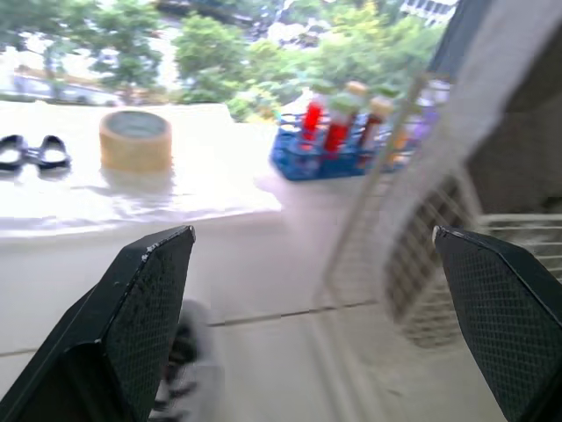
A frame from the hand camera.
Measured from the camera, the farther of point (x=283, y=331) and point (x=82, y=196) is point (x=82, y=196).
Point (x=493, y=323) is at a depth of 7.3 centimeters.
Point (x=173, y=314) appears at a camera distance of 8.3 centimeters.
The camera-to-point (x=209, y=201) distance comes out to 40.1 centimeters.
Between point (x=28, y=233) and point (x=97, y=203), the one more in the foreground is point (x=28, y=233).
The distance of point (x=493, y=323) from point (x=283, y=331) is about 23.9 centimeters.
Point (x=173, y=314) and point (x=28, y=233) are 30.0 centimeters apart.
